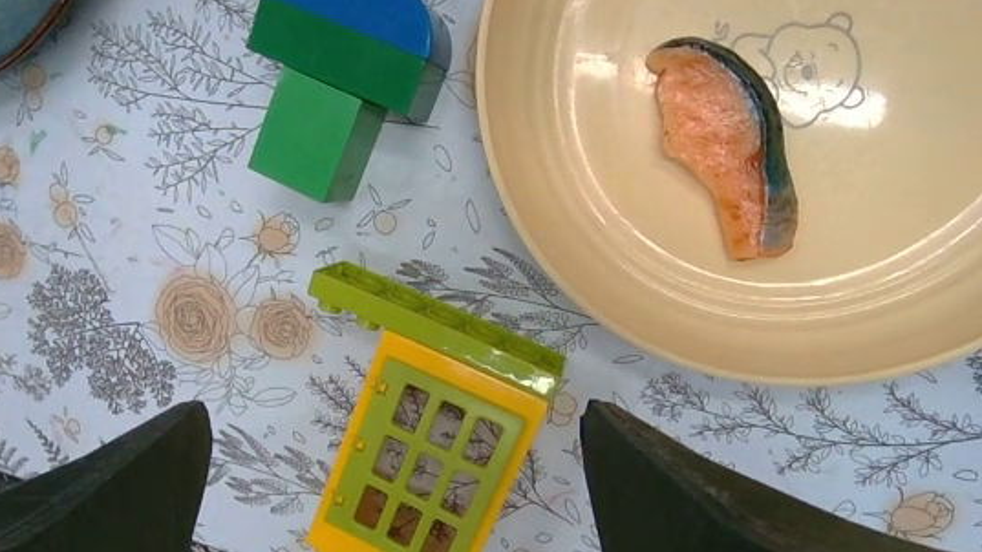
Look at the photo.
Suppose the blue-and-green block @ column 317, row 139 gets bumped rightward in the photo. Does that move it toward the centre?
Yes.
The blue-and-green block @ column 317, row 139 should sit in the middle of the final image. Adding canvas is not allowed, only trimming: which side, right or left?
Right.
